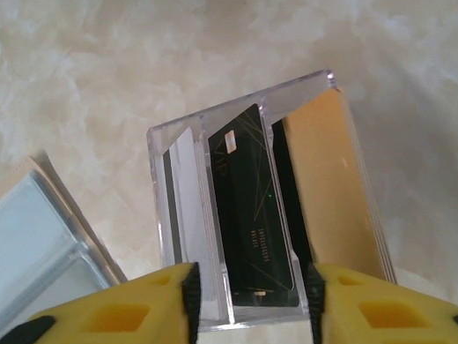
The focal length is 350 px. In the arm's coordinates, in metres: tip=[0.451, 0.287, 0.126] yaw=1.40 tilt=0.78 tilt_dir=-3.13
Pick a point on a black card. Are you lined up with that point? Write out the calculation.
Black card: pixel (262, 281)
Going straight down, the gripper lands at: (279, 273)
Error right in the image: about -0.010 m
Error up in the image: about -0.004 m
Image right, in the arm's axes = (cos(yaw), sin(yaw)) = (cos(1.40), sin(1.40)) = (0.170, 0.985)
Image up, in the arm's axes = (-sin(yaw), cos(yaw)) = (-0.985, 0.170)
Move = error right * image right + error up * image up = -0.010 * (0.170, 0.985) + (-0.004) * (-0.985, 0.170) = (0.002, -0.011) m
New position = tip + move = (0.451, 0.287) + (0.002, -0.011) = (0.453, 0.276) m
Distance to move = sqrt(0.002^2 + (-0.011)^2) = 0.011 m
Lined up (within 0.02 m)? 0.011 < 0.02, so yes
